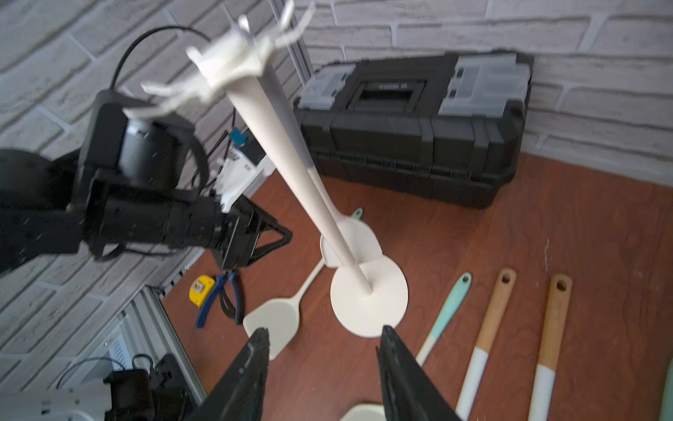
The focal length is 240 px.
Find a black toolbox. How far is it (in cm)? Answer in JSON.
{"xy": [414, 125], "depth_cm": 35.7}
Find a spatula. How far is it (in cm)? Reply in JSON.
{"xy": [277, 314], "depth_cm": 44.9}
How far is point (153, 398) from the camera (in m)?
0.388
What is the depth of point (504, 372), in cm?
32.0
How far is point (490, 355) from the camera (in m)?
0.332
